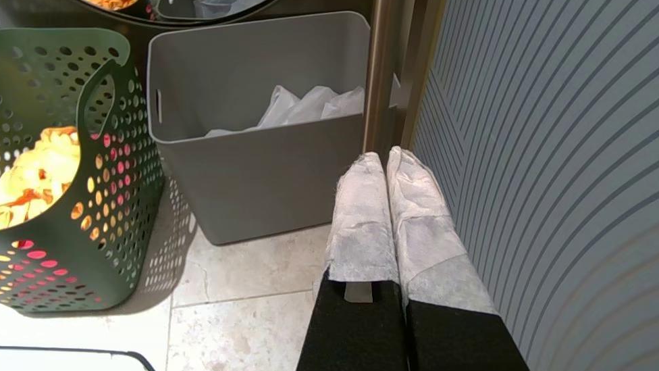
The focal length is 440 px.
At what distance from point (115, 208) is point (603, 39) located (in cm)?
64.4

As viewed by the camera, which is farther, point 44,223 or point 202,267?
point 202,267

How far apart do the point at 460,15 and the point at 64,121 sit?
0.772m

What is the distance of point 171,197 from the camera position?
2.922ft

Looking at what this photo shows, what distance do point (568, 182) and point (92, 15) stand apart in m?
0.771

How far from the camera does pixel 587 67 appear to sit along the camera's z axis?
0.708 feet

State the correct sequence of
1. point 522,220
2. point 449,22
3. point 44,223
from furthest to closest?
point 44,223, point 449,22, point 522,220

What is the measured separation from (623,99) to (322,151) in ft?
1.603

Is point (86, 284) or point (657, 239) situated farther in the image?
point (86, 284)

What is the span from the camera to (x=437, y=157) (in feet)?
1.523

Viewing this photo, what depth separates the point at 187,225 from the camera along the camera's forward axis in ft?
2.796

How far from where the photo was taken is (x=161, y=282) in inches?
30.78

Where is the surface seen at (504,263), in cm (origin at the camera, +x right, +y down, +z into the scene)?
(13.4, 5.9, 32.8)

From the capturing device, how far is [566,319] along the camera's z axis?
25.3 cm

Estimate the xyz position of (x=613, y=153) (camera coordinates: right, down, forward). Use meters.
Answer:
(0.138, -0.015, 0.203)

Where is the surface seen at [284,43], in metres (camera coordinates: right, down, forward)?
(-0.080, -0.257, 0.790)

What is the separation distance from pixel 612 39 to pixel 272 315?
658 millimetres

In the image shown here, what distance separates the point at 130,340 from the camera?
717mm

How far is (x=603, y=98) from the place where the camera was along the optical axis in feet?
0.677

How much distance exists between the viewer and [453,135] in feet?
1.349

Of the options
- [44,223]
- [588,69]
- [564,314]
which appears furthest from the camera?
[44,223]

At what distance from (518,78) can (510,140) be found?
43 millimetres
